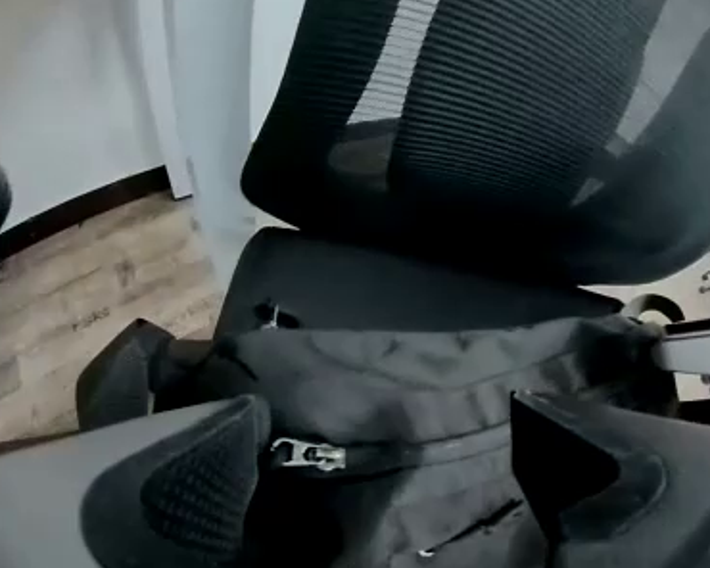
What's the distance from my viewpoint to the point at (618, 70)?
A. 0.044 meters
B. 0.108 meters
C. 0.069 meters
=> B
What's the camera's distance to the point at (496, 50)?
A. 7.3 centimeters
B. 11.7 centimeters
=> B
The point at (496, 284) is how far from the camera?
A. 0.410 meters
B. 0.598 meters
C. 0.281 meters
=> C
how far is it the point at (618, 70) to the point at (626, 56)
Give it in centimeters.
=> 1.0 centimeters
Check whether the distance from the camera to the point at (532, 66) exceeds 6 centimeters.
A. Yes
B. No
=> A
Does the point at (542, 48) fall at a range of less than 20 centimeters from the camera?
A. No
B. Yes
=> B
